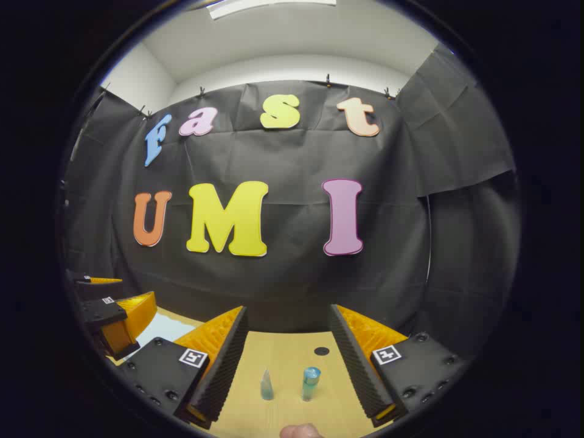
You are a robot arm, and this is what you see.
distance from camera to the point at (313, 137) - 939 millimetres
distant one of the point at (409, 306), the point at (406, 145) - the point at (406, 145)
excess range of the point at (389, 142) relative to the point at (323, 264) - 123 millimetres
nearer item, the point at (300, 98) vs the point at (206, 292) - the point at (206, 292)
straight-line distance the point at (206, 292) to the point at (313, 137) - 998 millimetres
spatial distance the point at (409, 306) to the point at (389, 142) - 986 millimetres
